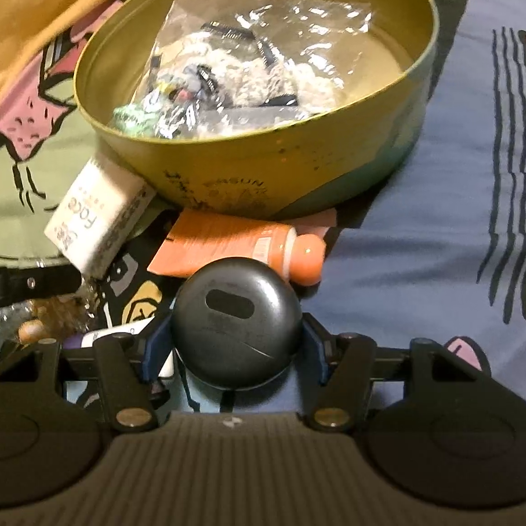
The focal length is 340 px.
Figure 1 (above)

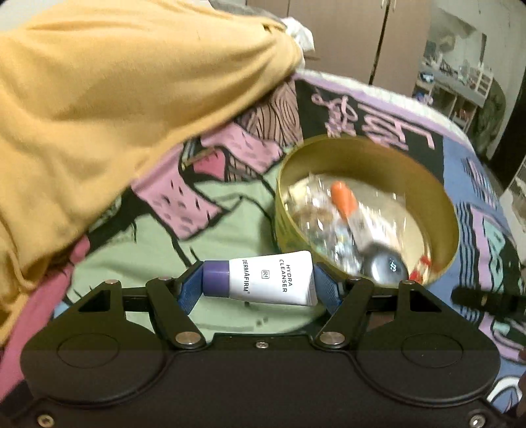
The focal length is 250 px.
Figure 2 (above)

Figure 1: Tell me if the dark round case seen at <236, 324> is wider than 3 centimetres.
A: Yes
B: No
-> A
